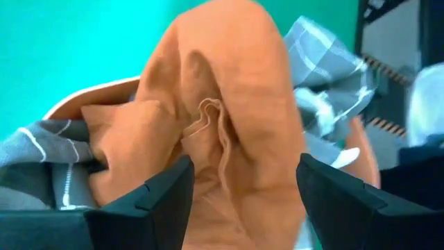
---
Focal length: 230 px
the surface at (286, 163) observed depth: 14.0 centimetres
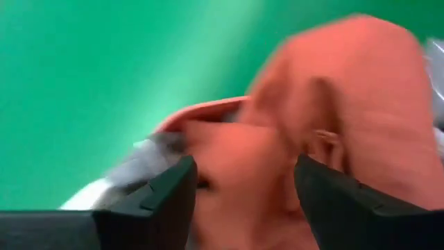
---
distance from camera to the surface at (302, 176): 9.5 centimetres
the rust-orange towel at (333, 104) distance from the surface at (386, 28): 5.3 centimetres
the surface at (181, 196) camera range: 7.7 centimetres
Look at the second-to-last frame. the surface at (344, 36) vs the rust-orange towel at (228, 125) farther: The surface at (344, 36)
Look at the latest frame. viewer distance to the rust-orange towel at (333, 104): 13.0 centimetres
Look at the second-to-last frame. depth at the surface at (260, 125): 13.9 centimetres
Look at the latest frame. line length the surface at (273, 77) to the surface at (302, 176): 7.9 centimetres
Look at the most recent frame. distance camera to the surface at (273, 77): 15.2 centimetres
